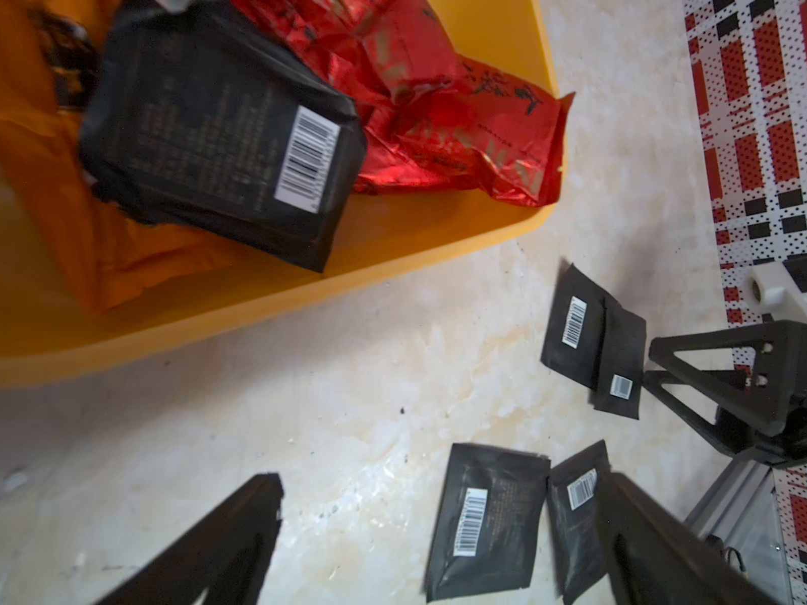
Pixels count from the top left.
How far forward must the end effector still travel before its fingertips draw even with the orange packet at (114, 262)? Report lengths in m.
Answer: In the gripper's forward direction, the gap from the tips to the orange packet at (114, 262) measures 0.046 meters.
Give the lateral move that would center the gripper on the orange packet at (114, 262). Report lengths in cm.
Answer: The arm's lateral step to align the jaws with the orange packet at (114, 262) is 10.9 centimeters left.
